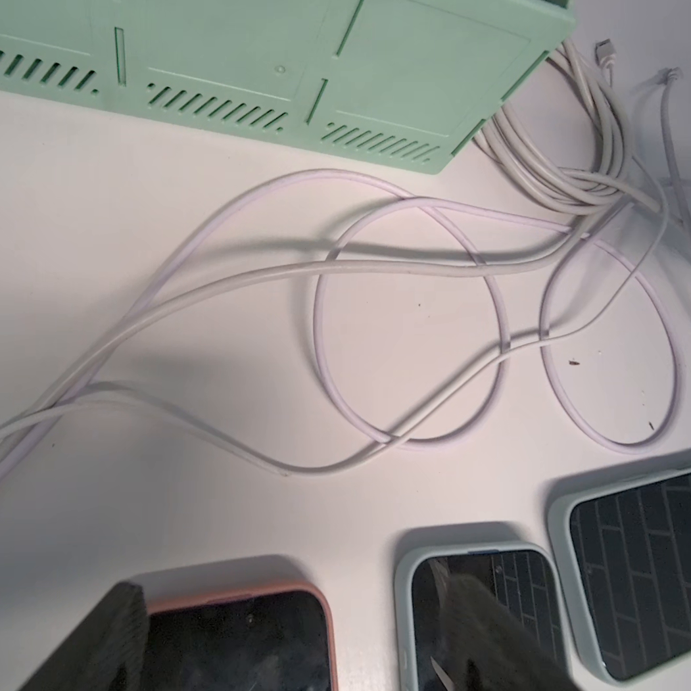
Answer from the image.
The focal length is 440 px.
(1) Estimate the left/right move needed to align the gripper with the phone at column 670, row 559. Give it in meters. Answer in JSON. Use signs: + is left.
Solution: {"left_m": -0.184}
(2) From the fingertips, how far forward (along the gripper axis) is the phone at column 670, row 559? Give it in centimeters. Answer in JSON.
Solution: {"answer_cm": 8.4}
